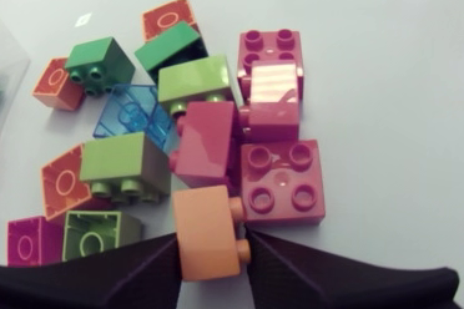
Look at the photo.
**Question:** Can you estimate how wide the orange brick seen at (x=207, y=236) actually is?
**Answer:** The orange brick seen at (x=207, y=236) is approximately 0.8 inches in width.

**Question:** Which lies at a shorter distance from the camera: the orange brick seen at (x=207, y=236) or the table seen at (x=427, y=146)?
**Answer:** The orange brick seen at (x=207, y=236) and the table seen at (x=427, y=146) differ in depth, and the closer of them is the orange brick.

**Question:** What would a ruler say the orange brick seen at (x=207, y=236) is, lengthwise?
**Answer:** The estimate for the length of the orange brick seen at (x=207, y=236) is 1.2 inches.

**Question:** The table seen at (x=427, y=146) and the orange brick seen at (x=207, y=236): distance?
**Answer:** In the real scene, the table seen at (x=427, y=146) and the orange brick seen at (x=207, y=236) are separated by 4.5 inches, point to point.

